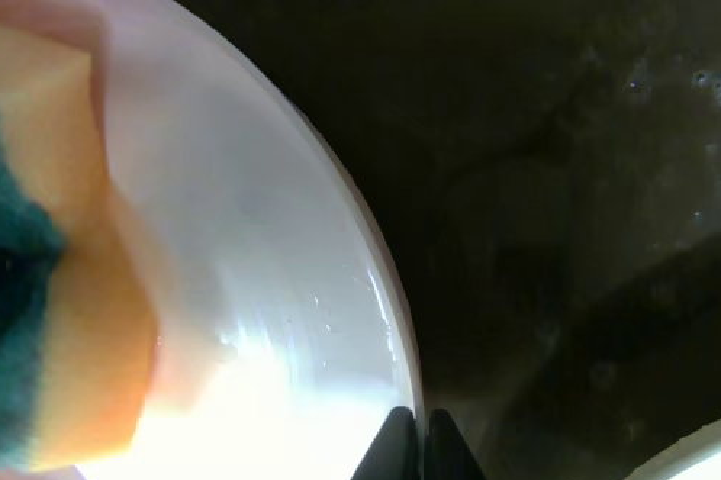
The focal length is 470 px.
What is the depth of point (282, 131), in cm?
10.9
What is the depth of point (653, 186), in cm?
8.4
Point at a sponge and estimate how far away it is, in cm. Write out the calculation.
Location: (57, 319)
Endpoints: (58, 44), (58, 466)
Size in pixels = 466 - 44 = 422 px
Real size ~ 11.2 cm
Depth = focal length * real size / size in pixels = 470 * 11.2 / 422 = 12.5 cm
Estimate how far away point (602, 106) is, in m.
0.084
